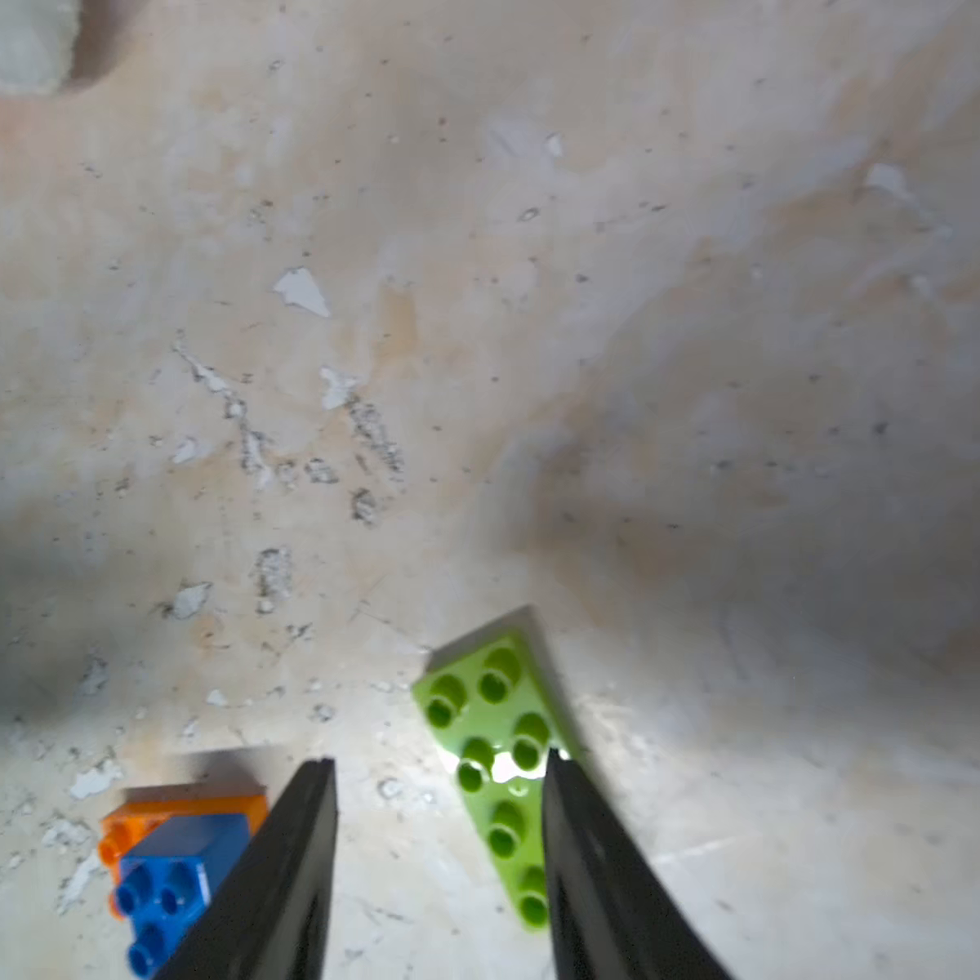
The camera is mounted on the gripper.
Does the long lime green studded brick located at (x=492, y=719) lie on the left-hand or right-hand side of the gripper?
Answer:
Right, judging by the image.
what depth is the long lime green studded brick located at (x=492, y=719) at
Answer:
Roughly 0.136 m from the viewpoint.
In your own frame, how far and which ways do you need to move to touch the blue brick located at (x=176, y=869)?
Answer:
0.065 m left, 0.064 m down and 0.024 m forward in the hand's frame.
